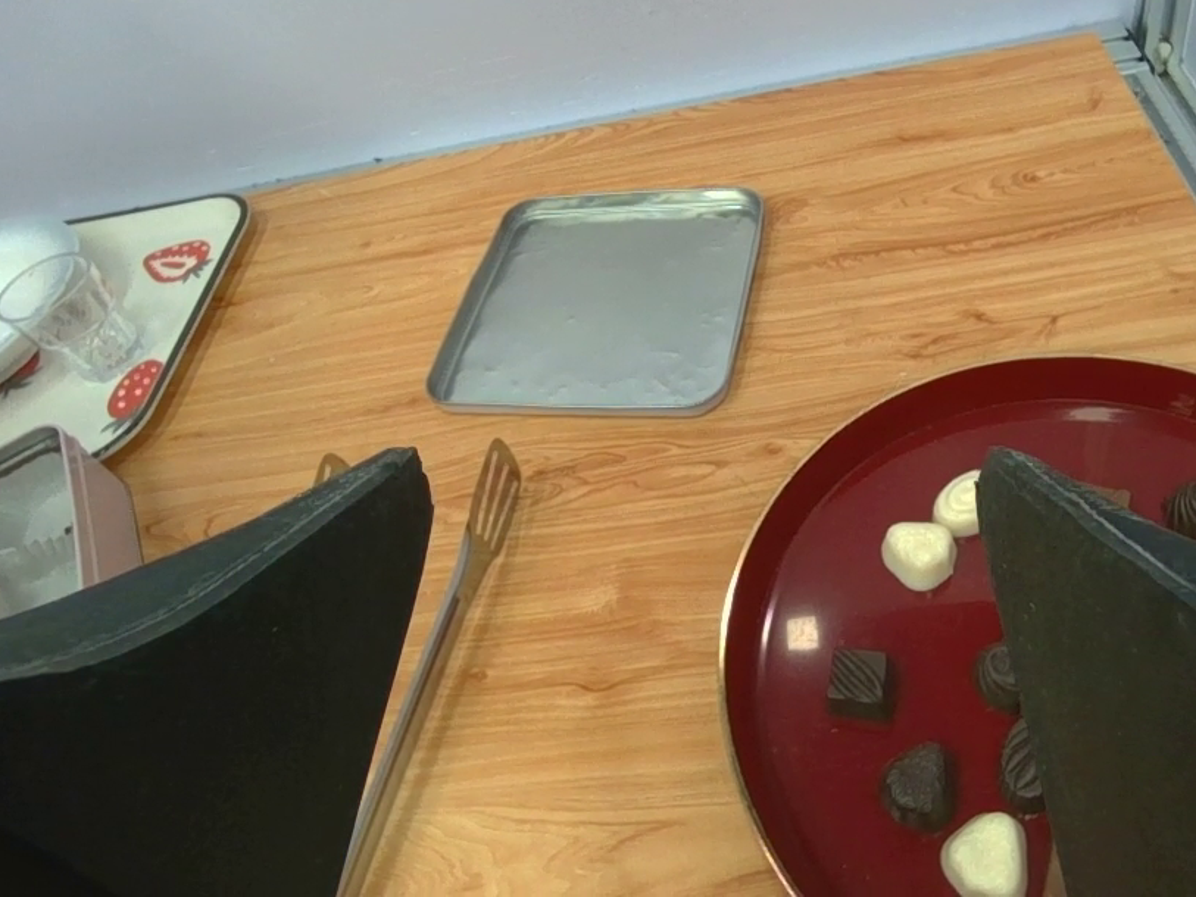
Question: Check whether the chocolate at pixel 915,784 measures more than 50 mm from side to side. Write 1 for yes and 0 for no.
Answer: 0

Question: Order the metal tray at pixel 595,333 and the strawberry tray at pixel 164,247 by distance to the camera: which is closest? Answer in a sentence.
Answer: The metal tray is the nearer one.

